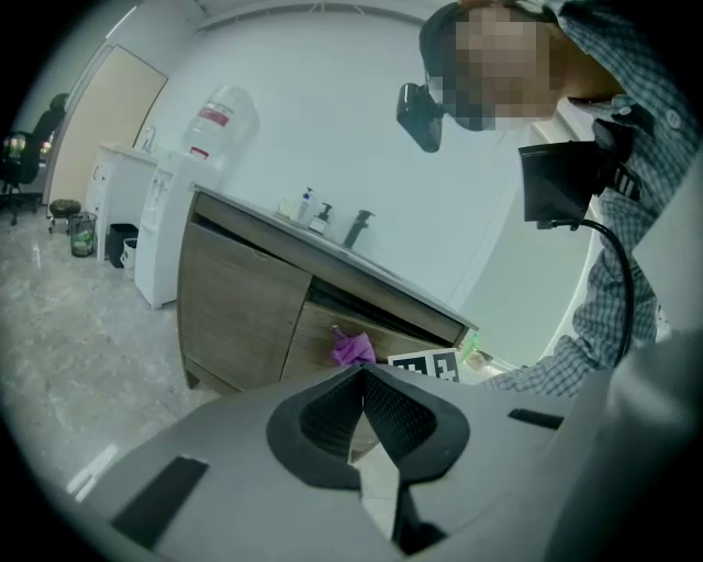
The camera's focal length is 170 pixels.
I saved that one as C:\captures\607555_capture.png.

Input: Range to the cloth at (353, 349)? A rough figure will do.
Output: Its depth is about 31 cm.
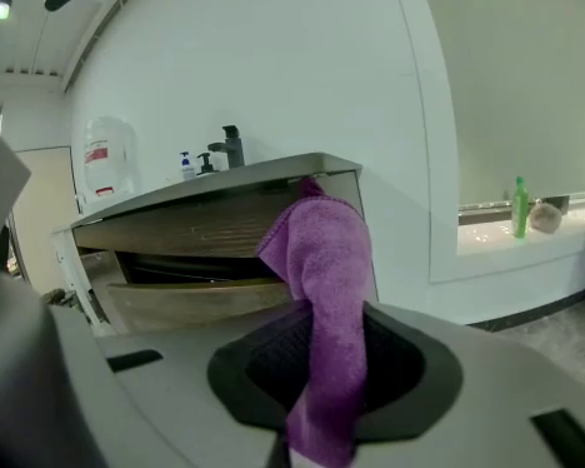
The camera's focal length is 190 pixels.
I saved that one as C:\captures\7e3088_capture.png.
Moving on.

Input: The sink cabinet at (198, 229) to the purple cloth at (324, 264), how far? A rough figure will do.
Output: I get 13 cm.
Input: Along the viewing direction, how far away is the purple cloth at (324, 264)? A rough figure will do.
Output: The purple cloth at (324, 264) sits about 10 cm away.
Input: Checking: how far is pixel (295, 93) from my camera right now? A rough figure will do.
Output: Close to 52 cm.
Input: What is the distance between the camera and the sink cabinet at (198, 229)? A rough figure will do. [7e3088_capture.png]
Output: The sink cabinet at (198, 229) sits about 17 cm away.
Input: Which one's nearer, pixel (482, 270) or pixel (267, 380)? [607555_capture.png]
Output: pixel (267, 380)
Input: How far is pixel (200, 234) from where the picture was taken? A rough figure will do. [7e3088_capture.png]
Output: 17 cm, roughly.
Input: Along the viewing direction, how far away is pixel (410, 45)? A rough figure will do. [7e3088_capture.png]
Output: The camera is 33 cm from pixel (410, 45).
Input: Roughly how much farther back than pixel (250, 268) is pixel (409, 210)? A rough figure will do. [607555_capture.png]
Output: Around 41 cm, I think.
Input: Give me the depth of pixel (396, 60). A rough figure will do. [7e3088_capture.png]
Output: It's 37 cm away.
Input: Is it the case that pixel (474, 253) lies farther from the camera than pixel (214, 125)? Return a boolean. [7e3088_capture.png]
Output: false
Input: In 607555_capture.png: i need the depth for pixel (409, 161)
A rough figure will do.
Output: I'd say 69 cm.
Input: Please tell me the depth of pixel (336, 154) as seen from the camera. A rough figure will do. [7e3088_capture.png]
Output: Somewhere near 53 cm.
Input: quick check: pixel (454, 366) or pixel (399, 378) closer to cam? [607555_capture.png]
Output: Pixel (399, 378) is nearer the lens.
